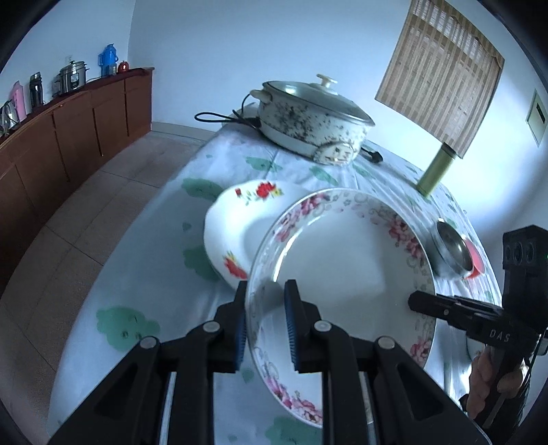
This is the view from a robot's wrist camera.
Question: I'd like the distance from the camera to pixel (392, 346). Round it. Spell it out.
Answer: Six centimetres.

Question: What's the camera's distance to the cloud-print tablecloth at (144, 239)? Round it. Spell it out.
Answer: Twenty-one centimetres.

Question: quick q: the red-flowered bowl at (236, 219) farther from cam than the big pink-flowered plate at (342, 274)? (Y/N)
Answer: Y.

Question: How far do you reckon pixel (341, 70) is from the red-flowered bowl at (236, 219)? Round it. Spell it out.
Answer: One hundred eighty centimetres.

Question: distance from camera to pixel (140, 303)? Round it. Spell it out.
Answer: Seventeen centimetres.

